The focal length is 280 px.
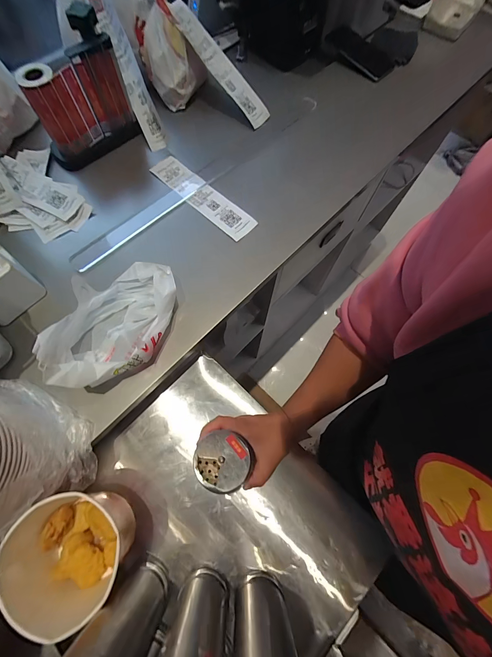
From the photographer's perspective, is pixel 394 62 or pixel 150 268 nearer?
pixel 150 268

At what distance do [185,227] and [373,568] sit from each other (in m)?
0.60

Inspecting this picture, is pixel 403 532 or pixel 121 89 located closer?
pixel 403 532

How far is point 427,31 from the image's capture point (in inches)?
27.70

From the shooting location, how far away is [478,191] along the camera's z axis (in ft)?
0.64

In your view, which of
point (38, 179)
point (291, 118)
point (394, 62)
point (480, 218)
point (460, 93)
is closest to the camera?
point (480, 218)

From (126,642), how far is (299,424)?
0.28 meters

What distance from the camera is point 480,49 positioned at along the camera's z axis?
761 mm

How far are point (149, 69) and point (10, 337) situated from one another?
585 mm

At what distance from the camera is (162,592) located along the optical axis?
0.35 meters

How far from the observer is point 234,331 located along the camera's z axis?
750mm

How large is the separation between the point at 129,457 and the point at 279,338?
102.4 centimetres

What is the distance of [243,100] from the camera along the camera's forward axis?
1.899 feet

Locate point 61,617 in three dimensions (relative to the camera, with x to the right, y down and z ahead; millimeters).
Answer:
(-199, 312, 295)

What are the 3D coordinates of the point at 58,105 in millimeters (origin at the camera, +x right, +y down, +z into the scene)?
(-308, -361, 463)

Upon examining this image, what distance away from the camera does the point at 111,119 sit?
535 mm

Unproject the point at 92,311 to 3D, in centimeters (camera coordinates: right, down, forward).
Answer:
(-22.5, -2.3, 41.0)

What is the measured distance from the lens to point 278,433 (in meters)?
0.38

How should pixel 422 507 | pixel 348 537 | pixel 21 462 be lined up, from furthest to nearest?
pixel 348 537
pixel 21 462
pixel 422 507

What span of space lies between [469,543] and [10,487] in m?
0.40

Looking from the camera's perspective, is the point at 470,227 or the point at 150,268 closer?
the point at 470,227

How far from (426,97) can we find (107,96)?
808 millimetres

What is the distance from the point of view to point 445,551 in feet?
0.70
